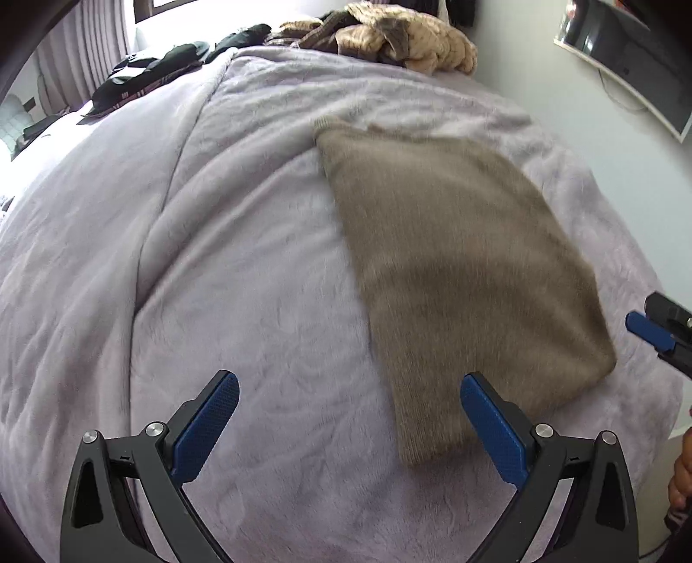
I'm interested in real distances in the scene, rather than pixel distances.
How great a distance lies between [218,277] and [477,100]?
0.480 meters

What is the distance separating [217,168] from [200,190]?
33 millimetres

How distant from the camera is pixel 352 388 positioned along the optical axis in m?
0.138

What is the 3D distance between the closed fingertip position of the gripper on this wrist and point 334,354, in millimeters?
20

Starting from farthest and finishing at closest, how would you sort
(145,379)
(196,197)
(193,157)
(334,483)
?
1. (193,157)
2. (196,197)
3. (145,379)
4. (334,483)

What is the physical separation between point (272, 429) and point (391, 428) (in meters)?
0.062

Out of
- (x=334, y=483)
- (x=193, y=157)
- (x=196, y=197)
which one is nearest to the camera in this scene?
(x=334, y=483)

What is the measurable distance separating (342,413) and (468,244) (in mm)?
127

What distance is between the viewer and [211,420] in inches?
3.17

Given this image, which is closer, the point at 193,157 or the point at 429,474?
the point at 429,474

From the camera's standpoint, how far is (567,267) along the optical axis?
0.548 feet

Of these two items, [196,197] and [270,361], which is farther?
[196,197]

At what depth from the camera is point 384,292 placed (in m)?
0.151

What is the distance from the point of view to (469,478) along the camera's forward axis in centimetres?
11.3

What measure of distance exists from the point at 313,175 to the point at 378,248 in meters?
0.113

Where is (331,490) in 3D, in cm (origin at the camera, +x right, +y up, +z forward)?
(-0.9, -9.8, 10.9)

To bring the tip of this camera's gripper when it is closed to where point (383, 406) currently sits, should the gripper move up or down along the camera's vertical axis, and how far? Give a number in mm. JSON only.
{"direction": "down", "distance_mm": 25}

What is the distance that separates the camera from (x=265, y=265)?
0.179m

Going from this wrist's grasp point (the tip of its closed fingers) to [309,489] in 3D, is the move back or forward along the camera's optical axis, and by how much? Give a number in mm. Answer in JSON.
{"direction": "back", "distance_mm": 22}

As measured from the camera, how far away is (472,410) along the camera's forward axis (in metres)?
0.093

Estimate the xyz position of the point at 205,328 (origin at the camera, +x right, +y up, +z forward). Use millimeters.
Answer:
(-93, -22, 155)

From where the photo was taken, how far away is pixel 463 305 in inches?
5.60

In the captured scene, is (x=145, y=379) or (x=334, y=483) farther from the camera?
(x=145, y=379)

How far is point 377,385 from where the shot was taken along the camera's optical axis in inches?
5.51

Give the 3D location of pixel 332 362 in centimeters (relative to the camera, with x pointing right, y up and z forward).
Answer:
(-0.9, -3.7, 14.6)

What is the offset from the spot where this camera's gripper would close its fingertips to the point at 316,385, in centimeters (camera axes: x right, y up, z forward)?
(-1.7, -1.3, 0.7)

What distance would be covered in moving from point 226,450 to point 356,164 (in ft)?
0.696
